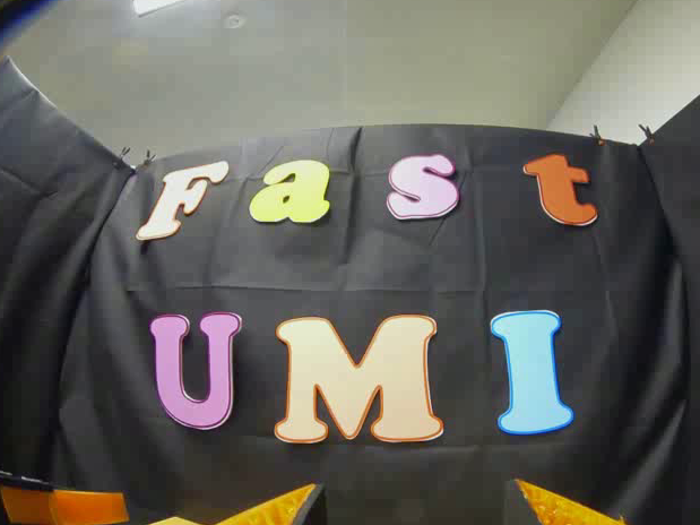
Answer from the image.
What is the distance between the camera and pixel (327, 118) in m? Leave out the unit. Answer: 2.674
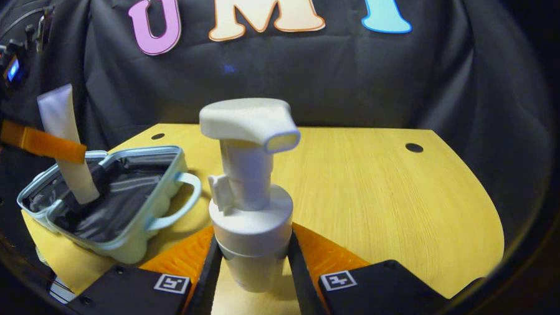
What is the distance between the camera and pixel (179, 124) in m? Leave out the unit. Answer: 0.765
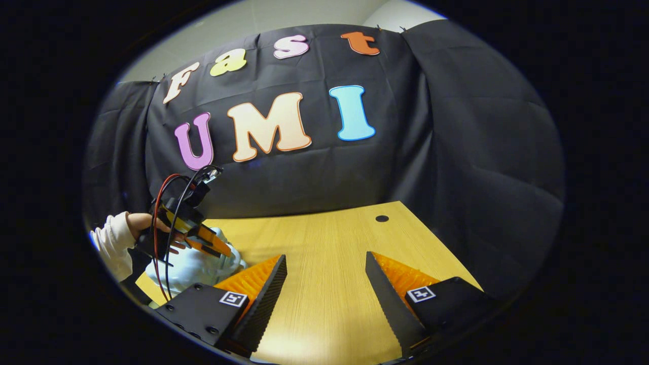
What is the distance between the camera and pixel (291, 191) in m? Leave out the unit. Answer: 0.762
